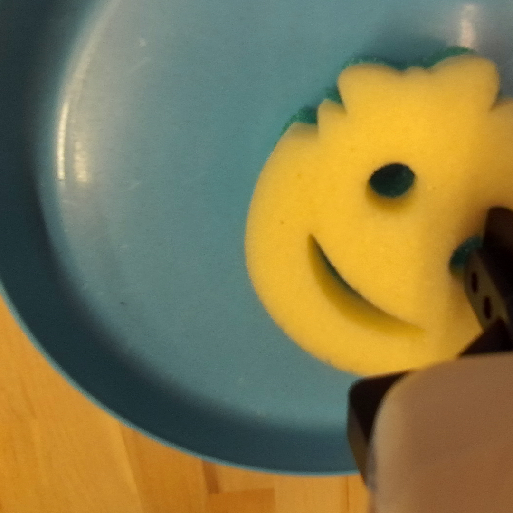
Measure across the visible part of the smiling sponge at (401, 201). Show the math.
Actual span ≈ 10.2 cm
Edges: (304, 348), (493, 64)
Apparent span = √((493 - 304)² + (348 - 64)²) = 341 px
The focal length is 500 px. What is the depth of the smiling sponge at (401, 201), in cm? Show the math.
Distance = focal length · actual span / apparent span = 500 · 10.2 / 341 = 15.0 cm
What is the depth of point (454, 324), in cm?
16.2
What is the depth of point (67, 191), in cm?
17.8
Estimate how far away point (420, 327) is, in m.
0.17
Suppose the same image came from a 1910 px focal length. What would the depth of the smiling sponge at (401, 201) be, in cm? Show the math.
Distance = focal length · actual span / apparent span = 1910 · 10.2 / 341 = 57.1 cm
